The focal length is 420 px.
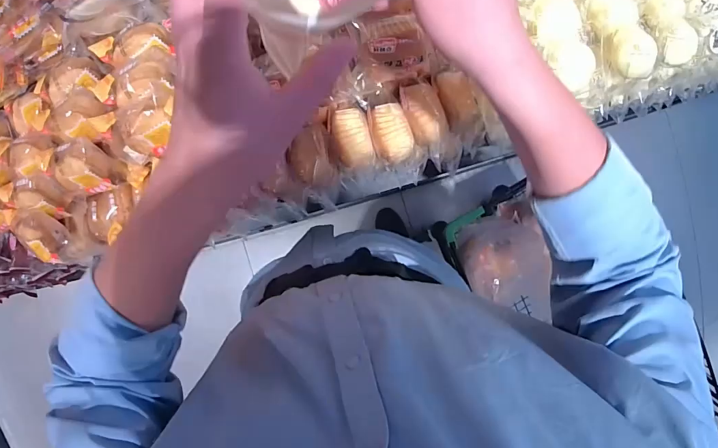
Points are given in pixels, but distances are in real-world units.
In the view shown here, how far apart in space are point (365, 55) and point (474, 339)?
11.61 inches

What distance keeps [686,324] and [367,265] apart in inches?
12.63

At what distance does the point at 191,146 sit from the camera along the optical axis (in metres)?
0.23

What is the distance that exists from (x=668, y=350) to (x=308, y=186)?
1.248ft

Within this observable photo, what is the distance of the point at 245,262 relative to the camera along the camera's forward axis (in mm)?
1521

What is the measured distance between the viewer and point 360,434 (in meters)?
0.24

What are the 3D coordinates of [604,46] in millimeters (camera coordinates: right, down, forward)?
(283, -192, 387)

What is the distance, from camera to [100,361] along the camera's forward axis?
27.2 centimetres

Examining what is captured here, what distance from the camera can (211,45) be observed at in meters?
0.20

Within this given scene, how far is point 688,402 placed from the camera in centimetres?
20.4

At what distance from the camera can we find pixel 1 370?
1.79 meters

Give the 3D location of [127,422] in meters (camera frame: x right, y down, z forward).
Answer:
(-0.175, 0.160, 0.266)

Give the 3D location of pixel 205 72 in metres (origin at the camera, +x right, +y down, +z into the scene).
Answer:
(-0.082, -0.081, 0.205)

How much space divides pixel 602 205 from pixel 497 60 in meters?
0.14

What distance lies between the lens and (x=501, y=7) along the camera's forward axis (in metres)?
0.21

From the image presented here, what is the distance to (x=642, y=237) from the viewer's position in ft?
0.94
